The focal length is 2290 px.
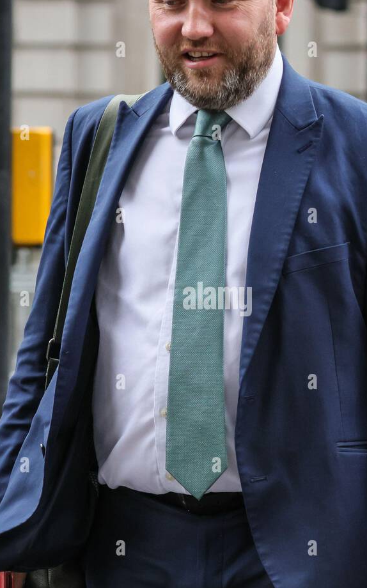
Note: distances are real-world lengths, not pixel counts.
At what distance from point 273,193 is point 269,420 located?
0.39m

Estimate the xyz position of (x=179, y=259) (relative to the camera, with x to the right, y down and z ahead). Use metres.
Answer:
(-0.01, -0.06, 3.96)

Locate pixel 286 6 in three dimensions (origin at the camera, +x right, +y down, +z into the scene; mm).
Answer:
(187, -523, 4162)

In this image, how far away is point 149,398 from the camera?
3999 millimetres

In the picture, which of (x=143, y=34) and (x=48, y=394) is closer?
(x=48, y=394)

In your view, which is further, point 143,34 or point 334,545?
point 143,34

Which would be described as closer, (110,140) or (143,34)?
(110,140)

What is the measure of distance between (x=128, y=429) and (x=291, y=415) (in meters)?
0.31

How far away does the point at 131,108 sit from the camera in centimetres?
432

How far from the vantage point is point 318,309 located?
3866 millimetres

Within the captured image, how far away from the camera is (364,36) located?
26.8 meters

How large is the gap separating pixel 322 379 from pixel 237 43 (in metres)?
0.58

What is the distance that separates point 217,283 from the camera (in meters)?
3.89

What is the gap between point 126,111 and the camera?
4301 millimetres

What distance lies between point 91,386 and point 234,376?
35 cm

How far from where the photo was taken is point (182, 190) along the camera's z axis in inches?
159

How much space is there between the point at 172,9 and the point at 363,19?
2315cm

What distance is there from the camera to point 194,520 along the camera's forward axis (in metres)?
3.99

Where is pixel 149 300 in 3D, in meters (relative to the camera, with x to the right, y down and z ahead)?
(-0.06, 0.01, 4.03)

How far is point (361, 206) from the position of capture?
3.94 meters

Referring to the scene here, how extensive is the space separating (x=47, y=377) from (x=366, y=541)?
711 mm
